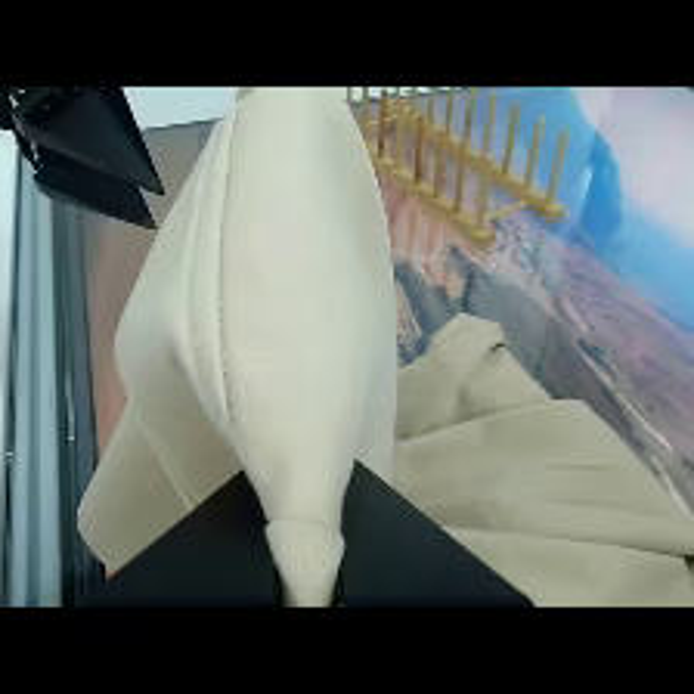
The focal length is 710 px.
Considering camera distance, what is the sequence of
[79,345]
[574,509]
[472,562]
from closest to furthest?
1. [472,562]
2. [574,509]
3. [79,345]

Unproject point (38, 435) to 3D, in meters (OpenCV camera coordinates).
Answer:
(-0.222, 0.043, 0.600)

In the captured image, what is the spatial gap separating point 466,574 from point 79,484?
46.2 centimetres

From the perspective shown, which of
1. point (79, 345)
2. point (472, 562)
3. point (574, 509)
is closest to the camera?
point (472, 562)

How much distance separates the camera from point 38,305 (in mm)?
729

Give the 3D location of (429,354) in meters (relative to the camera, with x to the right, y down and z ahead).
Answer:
(0.105, -0.024, 0.582)

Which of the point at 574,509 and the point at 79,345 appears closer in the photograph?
the point at 574,509

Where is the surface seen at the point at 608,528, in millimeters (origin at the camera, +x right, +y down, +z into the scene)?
(201, 94, 465)

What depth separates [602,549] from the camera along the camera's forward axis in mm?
451

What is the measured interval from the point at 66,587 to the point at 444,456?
0.938ft

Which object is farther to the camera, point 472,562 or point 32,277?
point 32,277

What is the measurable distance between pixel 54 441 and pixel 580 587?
0.416 meters

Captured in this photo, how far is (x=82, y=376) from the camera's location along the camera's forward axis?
64.8 centimetres

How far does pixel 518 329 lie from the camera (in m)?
0.676

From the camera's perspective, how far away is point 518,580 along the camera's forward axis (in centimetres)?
44.0

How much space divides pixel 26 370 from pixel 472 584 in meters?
0.595

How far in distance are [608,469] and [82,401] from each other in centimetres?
42.9

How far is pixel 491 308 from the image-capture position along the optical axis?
0.699 metres

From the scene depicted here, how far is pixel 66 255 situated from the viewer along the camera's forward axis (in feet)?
2.603

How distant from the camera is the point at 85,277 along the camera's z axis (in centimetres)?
75.9

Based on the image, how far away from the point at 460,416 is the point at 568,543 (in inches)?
5.40

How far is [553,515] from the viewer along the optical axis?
47.4 cm

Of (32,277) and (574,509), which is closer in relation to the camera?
(574,509)
